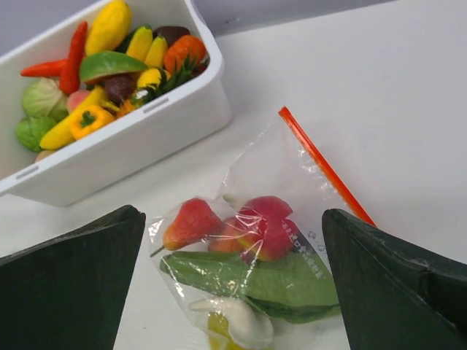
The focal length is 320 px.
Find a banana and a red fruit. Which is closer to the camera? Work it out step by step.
Banana: pixel (141, 40), depth ~ 55.8 cm
Red fruit: pixel (265, 227), depth ~ 35.9 cm
Compare the depths: 35.9 < 55.8
Closer: red fruit
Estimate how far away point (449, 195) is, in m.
0.405
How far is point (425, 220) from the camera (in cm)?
40.1
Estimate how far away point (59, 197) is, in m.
0.543
